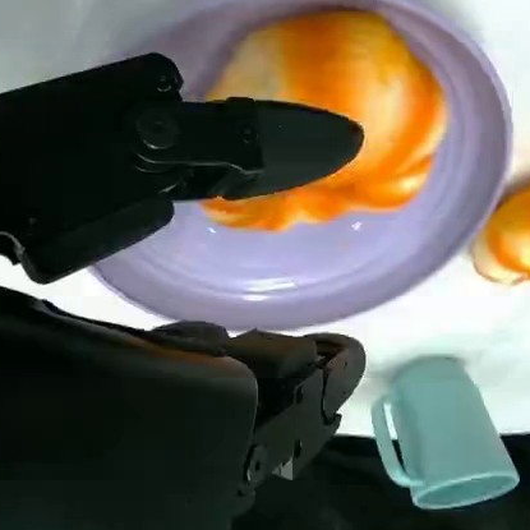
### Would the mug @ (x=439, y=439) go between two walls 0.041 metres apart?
No.

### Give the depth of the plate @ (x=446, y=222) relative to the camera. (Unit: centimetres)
~25.5 centimetres.

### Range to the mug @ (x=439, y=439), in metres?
~0.359 metres.

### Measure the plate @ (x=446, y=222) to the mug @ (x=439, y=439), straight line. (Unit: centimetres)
~18.5 centimetres.

